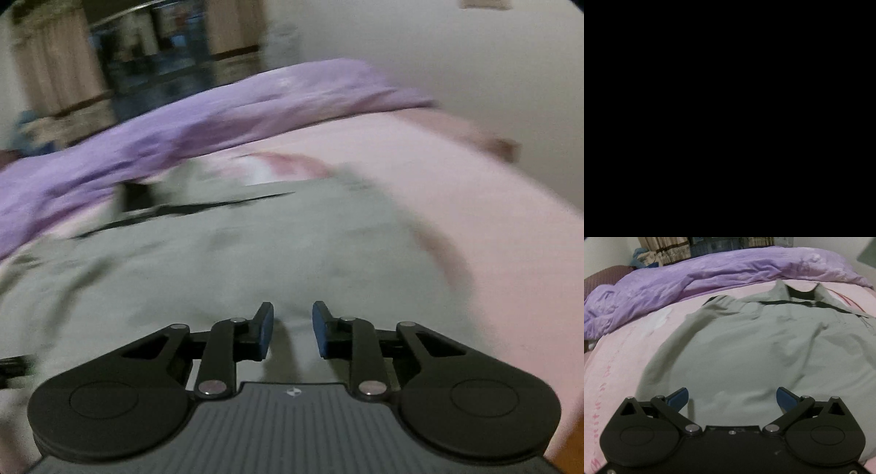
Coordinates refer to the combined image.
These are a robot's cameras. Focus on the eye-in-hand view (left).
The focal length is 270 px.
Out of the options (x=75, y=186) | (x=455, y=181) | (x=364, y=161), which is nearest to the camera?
(x=455, y=181)

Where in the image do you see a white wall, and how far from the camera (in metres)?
(456, 47), 0.785 metres

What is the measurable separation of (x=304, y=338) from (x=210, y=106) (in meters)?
0.647

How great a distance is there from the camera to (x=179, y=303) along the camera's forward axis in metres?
0.165

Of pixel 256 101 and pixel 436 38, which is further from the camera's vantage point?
pixel 436 38

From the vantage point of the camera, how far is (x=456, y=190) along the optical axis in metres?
0.286

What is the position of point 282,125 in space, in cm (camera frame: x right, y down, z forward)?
(-3.1, -24.7, 52.0)

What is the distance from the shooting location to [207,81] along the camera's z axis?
2500 millimetres

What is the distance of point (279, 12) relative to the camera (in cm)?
181.3

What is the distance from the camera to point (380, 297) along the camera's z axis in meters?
0.152

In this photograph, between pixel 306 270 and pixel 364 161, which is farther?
pixel 364 161

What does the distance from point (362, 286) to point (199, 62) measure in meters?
3.199

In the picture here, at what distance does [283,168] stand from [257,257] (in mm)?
226

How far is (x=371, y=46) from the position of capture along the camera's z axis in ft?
4.002

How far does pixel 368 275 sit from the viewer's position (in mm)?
166

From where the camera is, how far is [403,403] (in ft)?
0.159

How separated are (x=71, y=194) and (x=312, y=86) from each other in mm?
670

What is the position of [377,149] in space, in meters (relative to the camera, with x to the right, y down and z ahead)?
(0.126, -0.150, 0.394)
